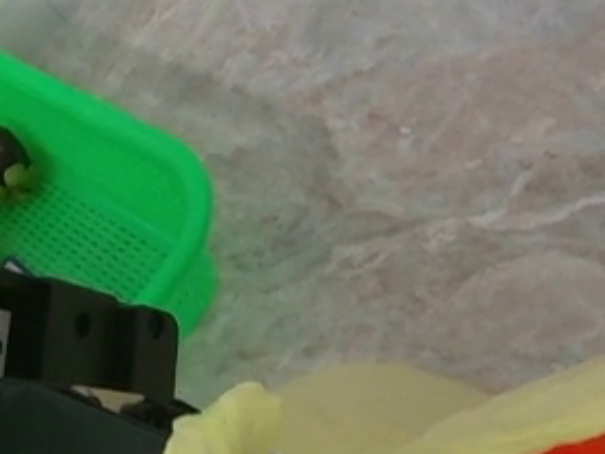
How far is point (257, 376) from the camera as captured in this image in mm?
520

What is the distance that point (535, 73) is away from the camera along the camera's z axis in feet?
1.832

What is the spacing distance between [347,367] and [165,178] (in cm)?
15.6

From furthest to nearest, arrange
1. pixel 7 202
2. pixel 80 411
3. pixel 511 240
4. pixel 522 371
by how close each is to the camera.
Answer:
pixel 7 202 → pixel 511 240 → pixel 522 371 → pixel 80 411

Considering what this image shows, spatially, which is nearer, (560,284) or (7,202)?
(560,284)

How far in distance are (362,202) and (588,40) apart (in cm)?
17.4

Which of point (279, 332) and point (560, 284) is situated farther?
point (279, 332)

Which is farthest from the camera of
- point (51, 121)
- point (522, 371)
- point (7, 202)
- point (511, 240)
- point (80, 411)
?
point (7, 202)

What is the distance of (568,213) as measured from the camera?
505mm

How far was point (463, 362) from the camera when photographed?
0.484 meters

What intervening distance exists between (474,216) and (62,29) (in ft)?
1.395

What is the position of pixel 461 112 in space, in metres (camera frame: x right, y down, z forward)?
(0.100, -0.073, 0.563)

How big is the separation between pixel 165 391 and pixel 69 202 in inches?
16.88

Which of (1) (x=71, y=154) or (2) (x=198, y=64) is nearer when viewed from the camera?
(1) (x=71, y=154)

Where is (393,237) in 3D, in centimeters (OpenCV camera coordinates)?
(5.4, 0.6, 53.5)

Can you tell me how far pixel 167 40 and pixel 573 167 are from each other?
0.341 meters

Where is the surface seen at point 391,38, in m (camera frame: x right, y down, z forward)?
(0.061, -0.133, 0.614)

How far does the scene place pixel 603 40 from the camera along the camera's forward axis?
1.815 ft

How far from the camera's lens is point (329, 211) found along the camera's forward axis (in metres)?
0.560

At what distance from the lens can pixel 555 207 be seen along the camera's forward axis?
20.07 inches

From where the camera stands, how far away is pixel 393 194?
55.0 centimetres

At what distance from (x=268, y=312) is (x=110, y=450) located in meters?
0.364

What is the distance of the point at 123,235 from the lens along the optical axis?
60.2 centimetres
